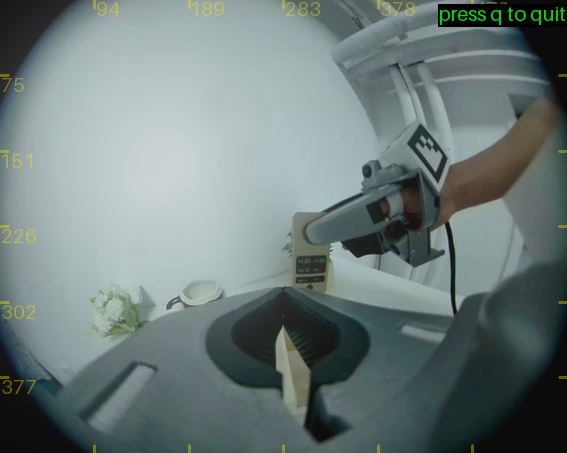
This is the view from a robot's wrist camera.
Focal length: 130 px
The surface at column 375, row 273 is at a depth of 418 millimeters.
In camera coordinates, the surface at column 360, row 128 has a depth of 660 millimeters.
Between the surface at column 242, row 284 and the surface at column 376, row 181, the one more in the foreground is the surface at column 376, row 181.
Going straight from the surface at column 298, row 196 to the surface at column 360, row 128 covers 696 millimeters.
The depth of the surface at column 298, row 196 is 450 millimeters.
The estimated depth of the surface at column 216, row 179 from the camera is 302 millimeters.
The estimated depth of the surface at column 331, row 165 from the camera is 530 millimeters.
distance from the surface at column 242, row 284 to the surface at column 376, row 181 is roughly 413 millimeters
